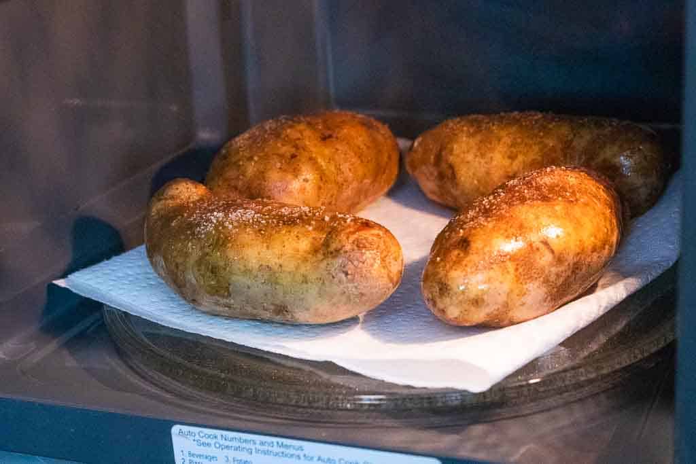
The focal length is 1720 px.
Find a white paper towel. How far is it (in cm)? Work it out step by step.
Pixel: (403, 315)
Endpoints: (60, 282), (674, 261)
Span in the image = √((674 − 60)² + (282 − 261)²) = 614 px
Physical span ≈ 30.0 cm
Distance = focal length × physical span ÷ span in the image = 1720 × 30.0 ÷ 614 = 84.0 cm
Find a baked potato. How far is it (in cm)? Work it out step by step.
Pixel: (535, 147)
Endpoints: (408, 155), (663, 155)
Span in the image = 663 − 408 = 255 px
Physical span ≈ 14.1 cm
Distance = focal length × physical span ÷ span in the image = 1720 × 14.1 ÷ 255 = 95.1 cm
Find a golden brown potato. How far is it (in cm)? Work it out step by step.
Pixel: (268, 256)
Endpoints: (145, 235), (399, 281)
Span in the image = √((399 − 145)² + (281 − 235)²) = 258 px
Physical span ≈ 12.6 cm
Distance = focal length × physical span ÷ span in the image = 1720 × 12.6 ÷ 258 = 84.0 cm
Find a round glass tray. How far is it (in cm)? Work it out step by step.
Pixel: (376, 400)
Endpoints: (142, 375), (660, 358)
Span in the image = √((660 − 142)² + (375 − 358)²) = 518 px
Physical span ≈ 24.2 cm
Distance = focal length × physical span ÷ span in the image = 1720 × 24.2 ÷ 518 = 80.4 cm
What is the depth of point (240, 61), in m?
1.07
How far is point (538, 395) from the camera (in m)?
0.79
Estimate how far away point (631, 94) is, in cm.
101.1
